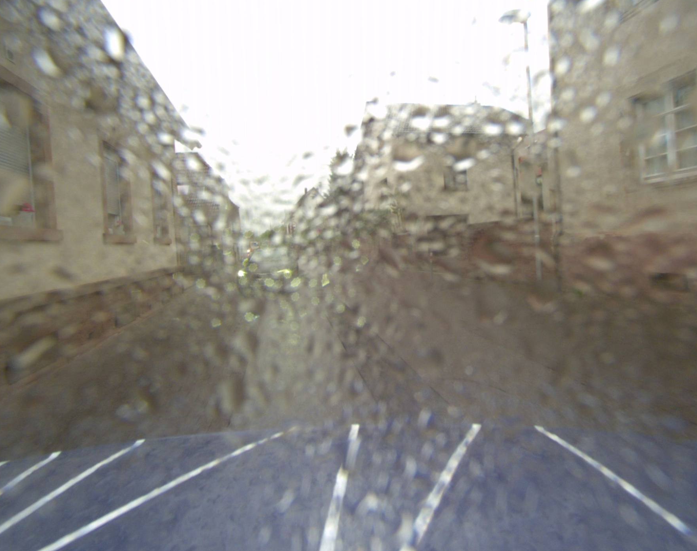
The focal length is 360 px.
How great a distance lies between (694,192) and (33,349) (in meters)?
9.11

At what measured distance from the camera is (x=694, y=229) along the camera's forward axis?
5006 millimetres

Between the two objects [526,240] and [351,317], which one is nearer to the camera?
[351,317]

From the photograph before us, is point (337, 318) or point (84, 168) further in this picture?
point (337, 318)

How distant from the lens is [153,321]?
8620mm

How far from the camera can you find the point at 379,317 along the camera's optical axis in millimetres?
7599

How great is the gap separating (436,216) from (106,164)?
14.4 meters

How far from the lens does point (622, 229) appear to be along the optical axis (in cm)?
613

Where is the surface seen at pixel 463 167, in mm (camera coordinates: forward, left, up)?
(18303, -6078, 5680)

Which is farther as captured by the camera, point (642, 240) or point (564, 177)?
point (564, 177)

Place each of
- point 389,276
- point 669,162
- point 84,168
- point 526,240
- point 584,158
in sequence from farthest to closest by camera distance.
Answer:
point 389,276
point 526,240
point 584,158
point 84,168
point 669,162

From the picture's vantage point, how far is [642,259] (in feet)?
19.0

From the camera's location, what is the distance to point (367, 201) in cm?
2498

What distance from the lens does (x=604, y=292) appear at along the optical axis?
6.67m

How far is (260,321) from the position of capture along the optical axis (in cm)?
803

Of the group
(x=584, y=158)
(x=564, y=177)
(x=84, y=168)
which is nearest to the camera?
(x=84, y=168)

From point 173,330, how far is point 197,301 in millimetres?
3602

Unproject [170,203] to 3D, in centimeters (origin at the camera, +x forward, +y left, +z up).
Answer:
(1097, 546, 222)

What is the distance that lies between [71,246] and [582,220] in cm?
905

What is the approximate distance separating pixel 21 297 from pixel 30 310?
0.19 m

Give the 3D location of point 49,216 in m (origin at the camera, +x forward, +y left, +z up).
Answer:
(5.13, 4.22, 0.85)

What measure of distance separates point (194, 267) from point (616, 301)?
1727 centimetres

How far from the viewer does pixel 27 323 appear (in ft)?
14.9
